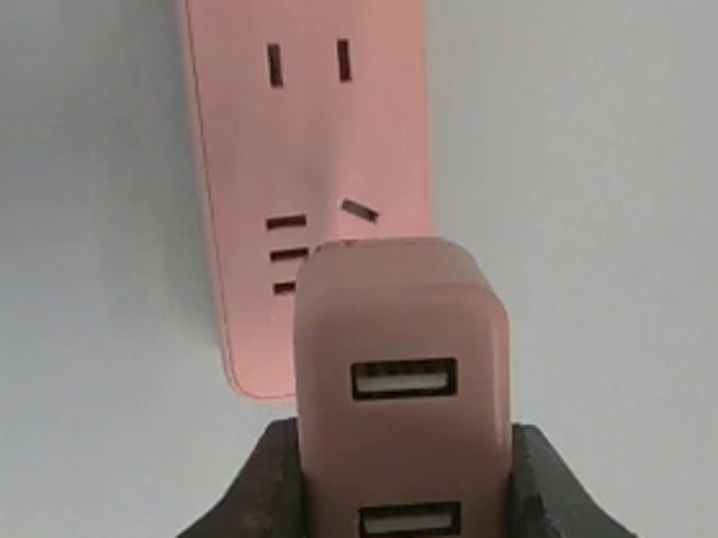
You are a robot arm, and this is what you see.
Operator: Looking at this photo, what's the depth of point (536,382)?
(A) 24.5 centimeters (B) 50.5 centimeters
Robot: (A) 24.5 centimeters
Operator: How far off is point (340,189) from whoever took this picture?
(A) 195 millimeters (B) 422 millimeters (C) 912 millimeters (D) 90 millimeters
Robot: (A) 195 millimeters
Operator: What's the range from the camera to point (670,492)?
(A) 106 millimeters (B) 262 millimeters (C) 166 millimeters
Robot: (B) 262 millimeters
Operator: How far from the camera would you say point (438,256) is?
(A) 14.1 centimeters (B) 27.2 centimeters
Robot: (A) 14.1 centimeters
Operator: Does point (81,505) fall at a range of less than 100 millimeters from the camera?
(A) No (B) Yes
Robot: (A) No
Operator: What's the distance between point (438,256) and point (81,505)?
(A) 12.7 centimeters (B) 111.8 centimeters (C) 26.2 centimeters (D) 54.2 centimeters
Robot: (A) 12.7 centimeters
